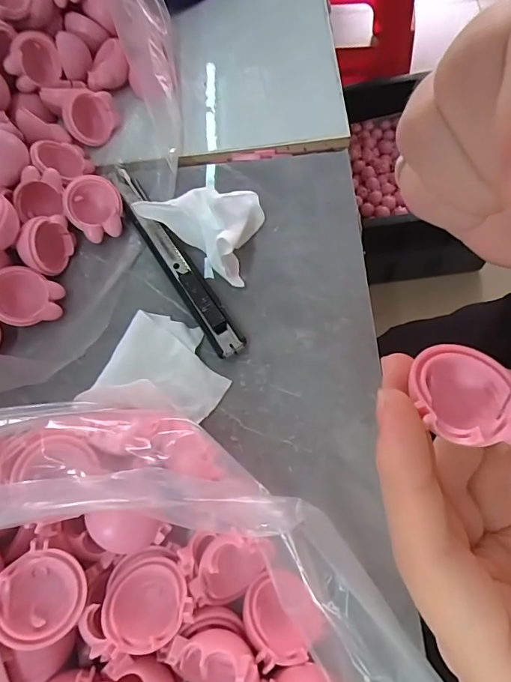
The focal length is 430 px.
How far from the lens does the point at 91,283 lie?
23.1 cm

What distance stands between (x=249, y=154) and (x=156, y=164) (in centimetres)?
5.6

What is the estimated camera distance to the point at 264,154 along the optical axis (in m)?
0.26

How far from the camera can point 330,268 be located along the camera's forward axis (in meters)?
0.22

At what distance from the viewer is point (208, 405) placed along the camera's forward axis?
20.0cm

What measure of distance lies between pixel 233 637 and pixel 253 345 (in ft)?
0.38

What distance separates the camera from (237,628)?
6.01 inches

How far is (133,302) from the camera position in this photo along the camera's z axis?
225 mm

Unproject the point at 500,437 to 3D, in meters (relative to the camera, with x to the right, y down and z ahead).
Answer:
(0.064, 0.025, 0.113)

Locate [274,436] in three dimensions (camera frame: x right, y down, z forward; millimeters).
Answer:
(9, 43, 194)

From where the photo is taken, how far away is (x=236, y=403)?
200mm

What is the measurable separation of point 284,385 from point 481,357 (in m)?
0.10

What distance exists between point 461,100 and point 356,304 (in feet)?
0.38

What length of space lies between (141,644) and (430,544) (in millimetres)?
104

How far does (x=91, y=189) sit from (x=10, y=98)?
86 mm

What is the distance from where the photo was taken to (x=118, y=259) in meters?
0.23

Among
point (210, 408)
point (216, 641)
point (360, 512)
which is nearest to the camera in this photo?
point (216, 641)

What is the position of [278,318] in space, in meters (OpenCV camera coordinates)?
(0.011, -0.011, 0.214)

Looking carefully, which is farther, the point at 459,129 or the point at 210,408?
the point at 210,408

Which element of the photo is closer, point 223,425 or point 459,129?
point 459,129

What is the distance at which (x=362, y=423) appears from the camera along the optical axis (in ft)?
0.63

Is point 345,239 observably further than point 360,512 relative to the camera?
Yes

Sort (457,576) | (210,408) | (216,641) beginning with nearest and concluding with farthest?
(457,576) → (216,641) → (210,408)
